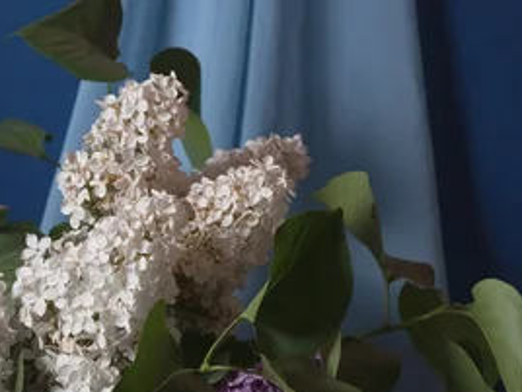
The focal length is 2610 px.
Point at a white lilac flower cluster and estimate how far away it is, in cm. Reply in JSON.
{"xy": [147, 238], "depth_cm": 156.5}
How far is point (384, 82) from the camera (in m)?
1.997
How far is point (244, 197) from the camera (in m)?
1.589
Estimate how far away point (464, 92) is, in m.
2.091
